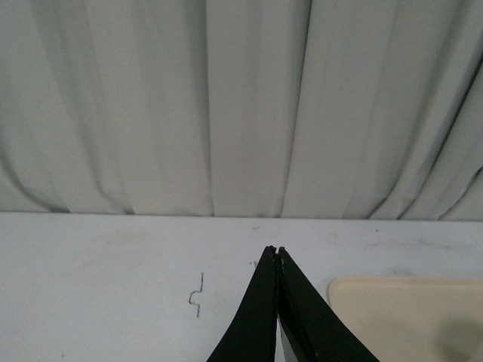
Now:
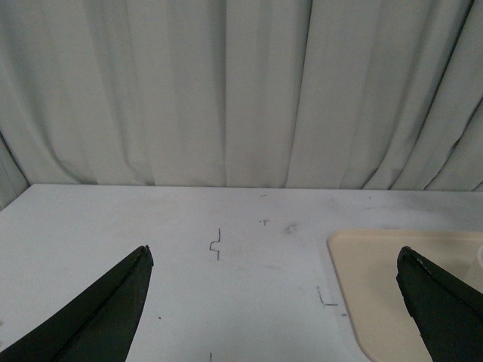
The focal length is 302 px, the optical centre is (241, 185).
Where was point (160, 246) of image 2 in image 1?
[130, 298]
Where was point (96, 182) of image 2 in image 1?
[69, 211]
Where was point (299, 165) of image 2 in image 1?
[297, 195]
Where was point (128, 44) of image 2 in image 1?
[90, 59]
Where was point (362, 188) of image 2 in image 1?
[368, 217]
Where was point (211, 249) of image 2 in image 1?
[191, 302]
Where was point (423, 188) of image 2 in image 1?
[438, 218]
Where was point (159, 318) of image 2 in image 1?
out of view
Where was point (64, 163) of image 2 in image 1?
[29, 190]
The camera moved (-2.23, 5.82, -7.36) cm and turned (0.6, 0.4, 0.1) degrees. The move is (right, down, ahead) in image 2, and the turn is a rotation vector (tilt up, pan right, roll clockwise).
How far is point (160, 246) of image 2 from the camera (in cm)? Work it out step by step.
Same point in image 1: (130, 298)
Lens distortion: small
Corrected for the turn = (130, 298) rotated by (-0.6, -0.4, -0.1) degrees = (127, 302)
Parallax in y = 302 - 246 = 56 px
Pixels from centre = 302 - 185 = 117 px
Depth = (focal length × move down - pixels from centre × move ahead) / parallax = (302 × 5.82 - 117 × (-7.36)) / 56 = (1757.64 - (-861.12)) / 56 = 2618.76 / 56 = 46.8 cm
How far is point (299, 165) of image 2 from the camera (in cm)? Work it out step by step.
Same point in image 1: (297, 195)
Lens distortion: small
Corrected for the turn = (297, 195) rotated by (-0.6, -0.4, -0.1) degrees = (295, 198)
Parallax in y = 198 - 165 = 33 px
Pixels from centre = 198 - 185 = 13 px
Depth = (focal length × move down - pixels from centre × move ahead) / parallax = (302 × 5.82 - 13 × (-7.36)) / 33 = (1757.64 - (-95.68)) / 33 = 1853.32 / 33 = 56.2 cm
